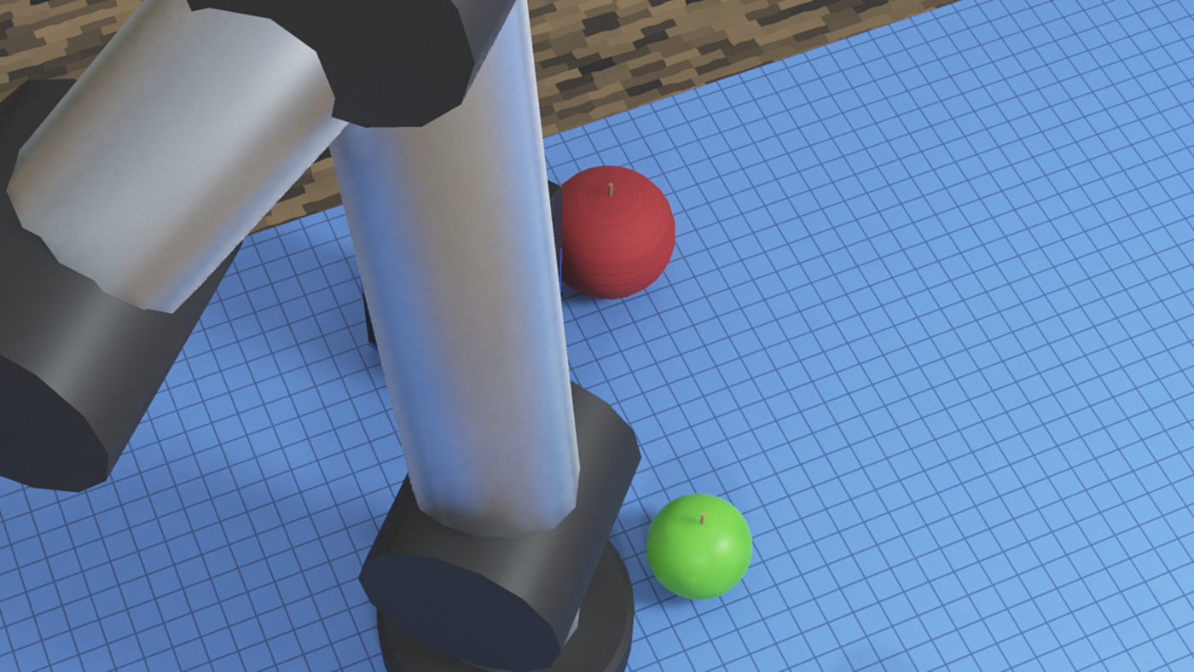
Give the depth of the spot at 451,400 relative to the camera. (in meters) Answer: Along the camera's viewing axis, the spot at 451,400 is 0.905 m out.
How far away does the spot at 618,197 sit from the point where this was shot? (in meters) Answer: The distance from the camera to the spot at 618,197 is 1.257 m.
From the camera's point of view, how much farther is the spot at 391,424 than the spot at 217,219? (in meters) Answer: In this image, the spot at 391,424 is behind the spot at 217,219 by roughly 0.504 m.
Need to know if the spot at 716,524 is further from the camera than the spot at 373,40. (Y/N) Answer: Y
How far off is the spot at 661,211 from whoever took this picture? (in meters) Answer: The distance between the lens and the spot at 661,211 is 1.266 m.
